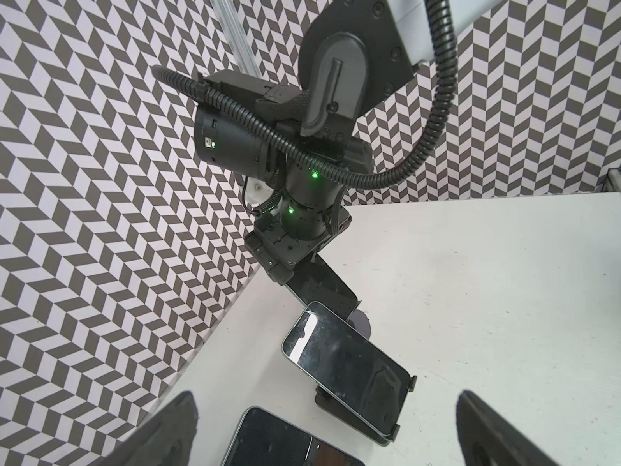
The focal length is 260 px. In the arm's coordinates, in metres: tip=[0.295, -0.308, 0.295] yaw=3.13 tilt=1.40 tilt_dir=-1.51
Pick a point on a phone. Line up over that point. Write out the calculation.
Phone: pixel (338, 357)
Going straight down, the gripper lands: below the image
Error right in the image: about -0.039 m
Error up in the image: about 0.126 m
Image right, in the arm's axes = (cos(yaw), sin(yaw)) = (cos(3.13), sin(3.13)) = (-1.000, 0.012)
Image up, in the arm's axes = (-sin(yaw), cos(yaw)) = (-0.012, -1.000)
Move = error right * image right + error up * image up = -0.039 * (-1.000, 0.012) + 0.126 * (-0.012, -1.000) = (0.037, -0.126) m
Goal = tip + move = (0.295, -0.308) + (0.037, -0.126) = (0.332, -0.434) m
Length of the move = sqrt(0.037^2 + (-0.126)^2) = 0.131 m
Lined up before the move (within 0.02 m)? 0.131 >= 0.02, so no
